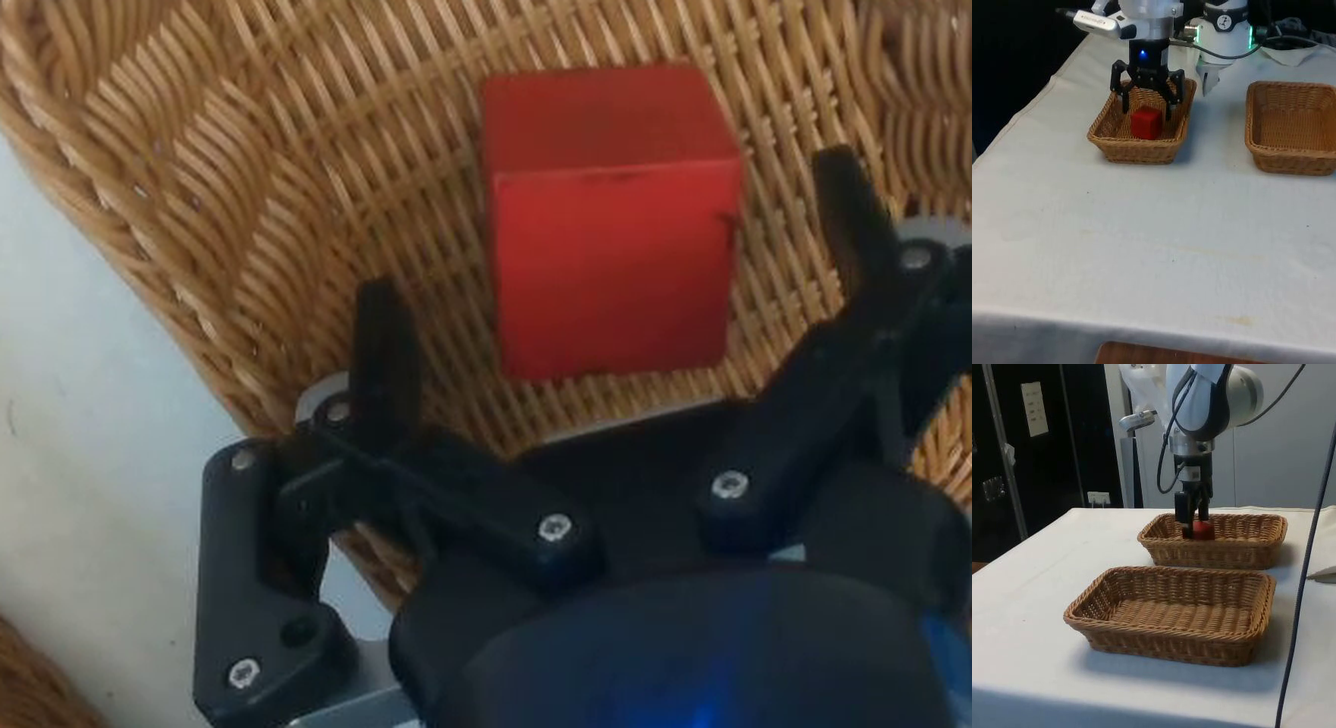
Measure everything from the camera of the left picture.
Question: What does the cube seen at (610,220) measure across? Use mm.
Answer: 49mm

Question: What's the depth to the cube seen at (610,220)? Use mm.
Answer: 236mm

